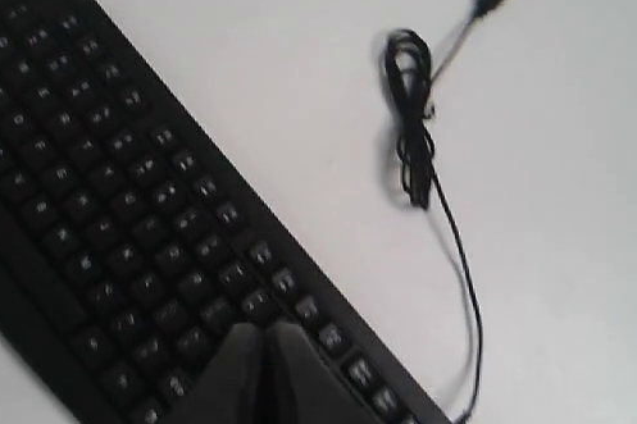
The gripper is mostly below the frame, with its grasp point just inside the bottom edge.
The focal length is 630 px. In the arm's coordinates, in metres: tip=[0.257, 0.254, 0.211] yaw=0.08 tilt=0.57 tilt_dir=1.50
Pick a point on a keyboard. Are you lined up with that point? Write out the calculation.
Keyboard: at (108, 238)
Spot straight below the gripper: (207, 374)
Gap right in the picture: about -0.056 m
Gap up in the picture: about 0.070 m
Picture right, in the arm's axes = (cos(yaw), sin(yaw)) = (cos(0.08), sin(0.08)) = (0.997, 0.080)
Picture up, in the arm's axes = (-sin(yaw), cos(yaw)) = (-0.080, 0.997)
Move = gap right * picture right + gap up * picture up = -0.056 * (0.997, 0.080) + 0.070 * (-0.080, 0.997) = (-0.061, 0.065) m
New position = tip + move = (0.257, 0.254) + (-0.061, 0.065) = (0.196, 0.319) m
Distance to move = sqrt((-0.061)^2 + 0.065^2) = 0.089 m
Lined up (within 0.02 m)? 0.089 >= 0.02, so no
